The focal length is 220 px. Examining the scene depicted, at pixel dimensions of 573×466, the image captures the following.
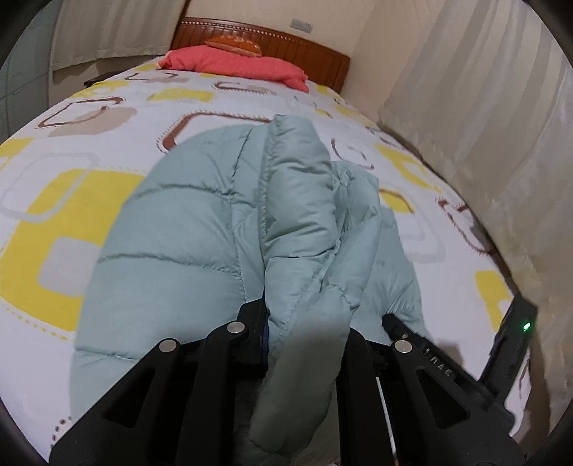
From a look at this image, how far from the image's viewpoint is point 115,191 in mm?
202

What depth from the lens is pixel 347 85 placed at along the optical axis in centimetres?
141.6

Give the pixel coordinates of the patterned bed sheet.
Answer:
(72,201)

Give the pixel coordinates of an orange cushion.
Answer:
(233, 45)

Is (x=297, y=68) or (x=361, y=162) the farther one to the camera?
(x=297, y=68)

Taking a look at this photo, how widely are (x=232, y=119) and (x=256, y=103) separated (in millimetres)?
211

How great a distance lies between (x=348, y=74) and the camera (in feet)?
4.59

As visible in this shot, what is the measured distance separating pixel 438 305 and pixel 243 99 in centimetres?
71.5

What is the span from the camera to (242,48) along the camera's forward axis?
946 millimetres

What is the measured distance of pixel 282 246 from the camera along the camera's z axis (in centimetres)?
10.4

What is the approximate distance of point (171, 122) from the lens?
1.180ft

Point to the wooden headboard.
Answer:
(272, 39)

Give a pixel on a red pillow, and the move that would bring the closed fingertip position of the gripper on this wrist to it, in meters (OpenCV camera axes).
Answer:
(236, 65), offset (-0.273, -0.946, 0.802)

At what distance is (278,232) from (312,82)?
1.75m

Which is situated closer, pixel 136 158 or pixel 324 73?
pixel 136 158

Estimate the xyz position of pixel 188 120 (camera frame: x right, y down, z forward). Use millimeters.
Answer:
(-205, -233, 385)

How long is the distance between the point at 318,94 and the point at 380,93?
0.39 meters

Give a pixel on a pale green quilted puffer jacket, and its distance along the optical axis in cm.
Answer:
[201,229], 12.2 cm

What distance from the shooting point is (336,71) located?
55.18 inches

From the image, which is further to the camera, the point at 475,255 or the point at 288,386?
the point at 475,255

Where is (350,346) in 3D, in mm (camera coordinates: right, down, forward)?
(22, 39, 66)

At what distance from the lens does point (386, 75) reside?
966mm
